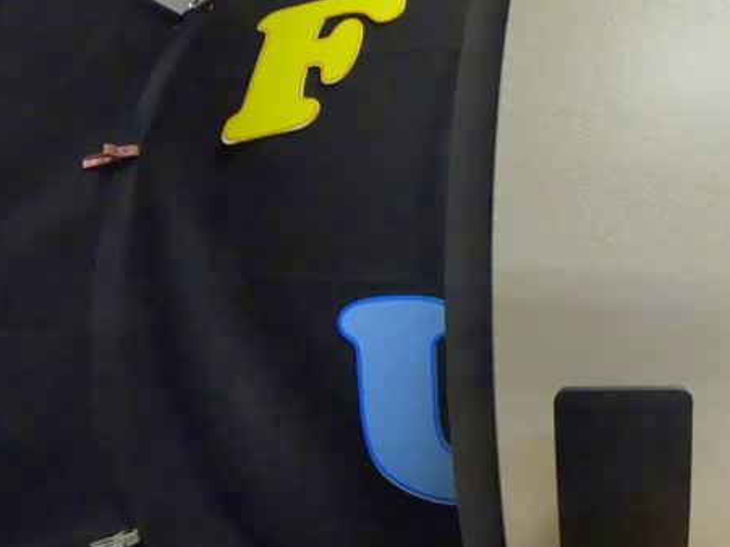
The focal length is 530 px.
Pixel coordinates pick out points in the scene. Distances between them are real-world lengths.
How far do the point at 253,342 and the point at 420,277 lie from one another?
0.815 feet

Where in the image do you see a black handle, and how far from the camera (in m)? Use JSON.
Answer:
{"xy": [625, 546], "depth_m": 0.091}

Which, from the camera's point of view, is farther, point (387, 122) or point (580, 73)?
point (387, 122)

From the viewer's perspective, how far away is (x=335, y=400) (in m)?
0.630

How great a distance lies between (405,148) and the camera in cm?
66.4

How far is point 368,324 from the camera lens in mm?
621

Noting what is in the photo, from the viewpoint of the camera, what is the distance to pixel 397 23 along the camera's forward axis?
2.355ft

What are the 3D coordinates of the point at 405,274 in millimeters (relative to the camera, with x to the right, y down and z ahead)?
(48, 2, 625)

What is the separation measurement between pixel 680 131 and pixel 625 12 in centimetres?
5.7

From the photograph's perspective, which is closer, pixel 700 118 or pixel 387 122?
pixel 700 118

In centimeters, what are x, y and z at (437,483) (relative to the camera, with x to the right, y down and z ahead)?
(6.6, 25.6, 53.3)

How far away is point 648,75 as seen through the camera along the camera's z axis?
0.137 m

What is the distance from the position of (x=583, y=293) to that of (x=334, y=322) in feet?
1.730

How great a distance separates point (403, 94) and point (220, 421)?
1.754 ft

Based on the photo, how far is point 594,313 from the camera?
0.440 feet

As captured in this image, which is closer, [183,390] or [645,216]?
[645,216]

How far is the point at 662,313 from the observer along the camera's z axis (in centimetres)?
12.5

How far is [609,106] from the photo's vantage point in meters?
0.141
